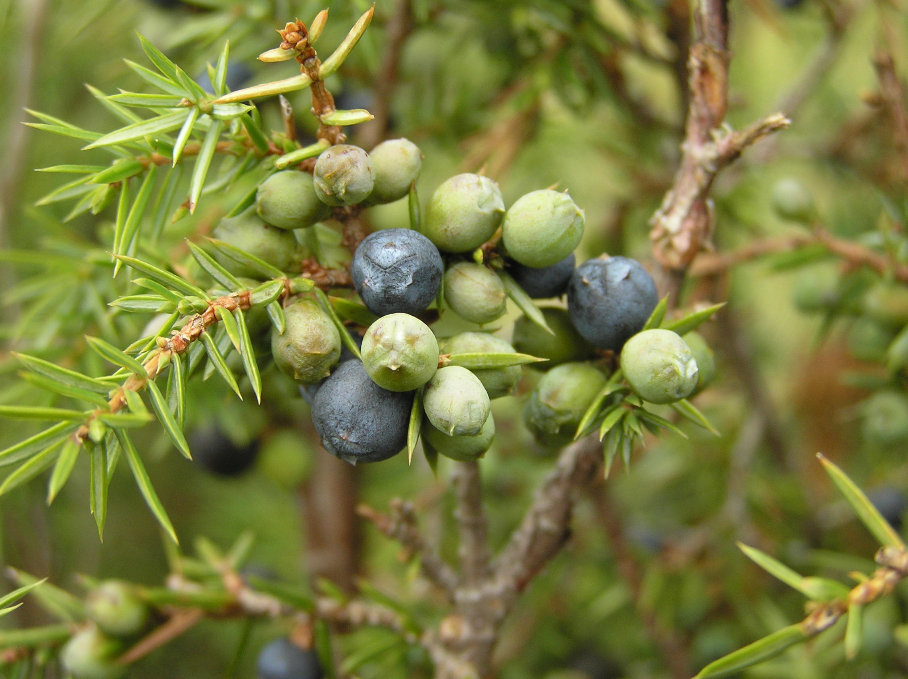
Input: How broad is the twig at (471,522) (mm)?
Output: It's about 3 mm across.
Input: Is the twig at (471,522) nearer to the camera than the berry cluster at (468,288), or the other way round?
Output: The berry cluster is nearer.
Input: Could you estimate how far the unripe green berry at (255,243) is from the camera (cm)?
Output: 7.6 cm, roughly.
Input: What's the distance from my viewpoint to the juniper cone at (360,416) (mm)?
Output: Close to 72 mm.
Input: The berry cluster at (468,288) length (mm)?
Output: Estimated 40 mm.
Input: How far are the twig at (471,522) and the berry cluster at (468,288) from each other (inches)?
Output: Best guess: 1.2 in.
